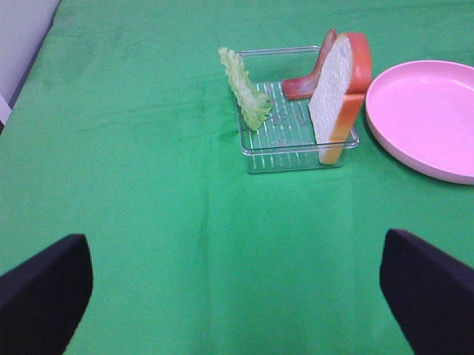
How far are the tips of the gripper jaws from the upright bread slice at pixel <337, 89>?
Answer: 31.8 cm.
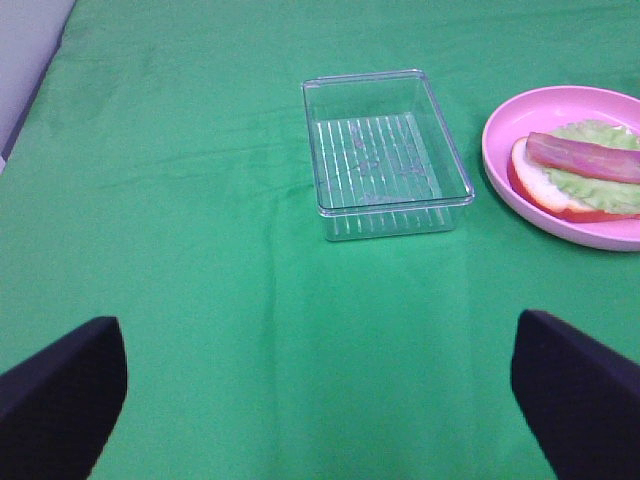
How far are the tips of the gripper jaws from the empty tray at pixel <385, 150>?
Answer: 42.2 cm.
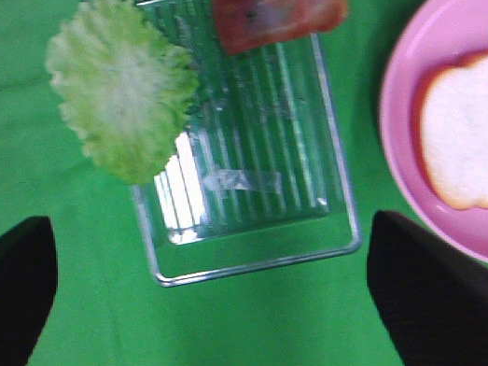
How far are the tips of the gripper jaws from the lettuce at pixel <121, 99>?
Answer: 17.9 cm.
